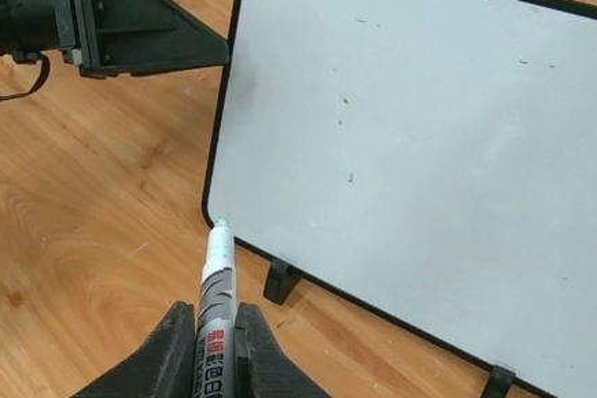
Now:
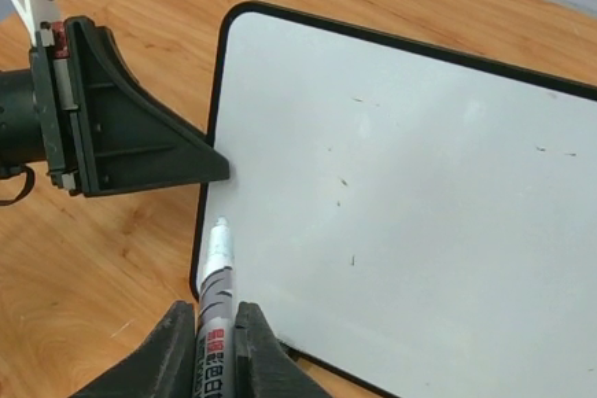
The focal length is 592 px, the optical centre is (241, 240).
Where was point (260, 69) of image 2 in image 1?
out of view
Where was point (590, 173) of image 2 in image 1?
[568, 84]
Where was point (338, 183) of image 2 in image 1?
[339, 102]
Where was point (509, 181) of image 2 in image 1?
[495, 95]
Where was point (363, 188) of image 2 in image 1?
[362, 107]
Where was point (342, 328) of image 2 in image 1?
[339, 246]
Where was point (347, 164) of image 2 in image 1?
[349, 83]
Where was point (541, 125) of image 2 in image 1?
[524, 39]
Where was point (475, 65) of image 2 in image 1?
out of view
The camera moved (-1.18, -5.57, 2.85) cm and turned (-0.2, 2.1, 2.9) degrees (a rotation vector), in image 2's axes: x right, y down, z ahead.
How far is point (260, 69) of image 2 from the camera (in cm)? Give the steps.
In image 1: out of view, so can't triangulate
Depth by eye ≈ 33.0 cm
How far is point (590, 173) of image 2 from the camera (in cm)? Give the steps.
In image 1: (568, 84)
Lens distortion: small
With the camera's turn undone = (568, 84) rotated by (0.2, -2.1, -2.9) degrees = (532, 69)
Parallax in y = 69 − 173 = -104 px
Pixels from centre = 69 − 240 = -171 px
Depth = (focal length × move down − pixels from centre × move ahead) ÷ parallax = (592 × (-5.57) − (-171) × 2.85) ÷ (-104) = (-3297.44 − (-487.35)) ÷ (-104) = -2810.09 ÷ (-104) = 27.0 cm
